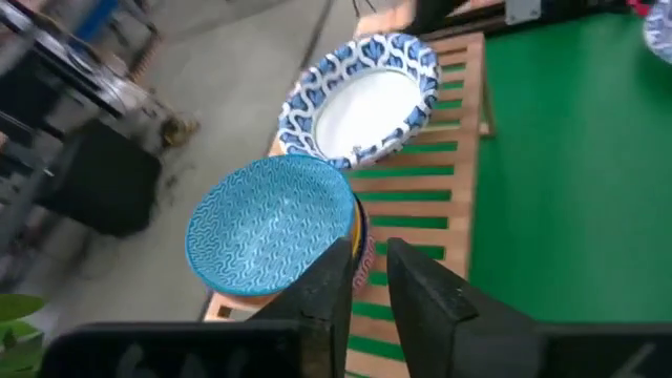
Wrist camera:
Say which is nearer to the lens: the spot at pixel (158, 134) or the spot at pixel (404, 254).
spot at pixel (404, 254)
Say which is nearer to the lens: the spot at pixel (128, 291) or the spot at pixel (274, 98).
spot at pixel (128, 291)
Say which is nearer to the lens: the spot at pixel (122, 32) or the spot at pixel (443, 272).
spot at pixel (443, 272)
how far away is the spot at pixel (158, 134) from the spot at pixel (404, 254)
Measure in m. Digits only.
3.13
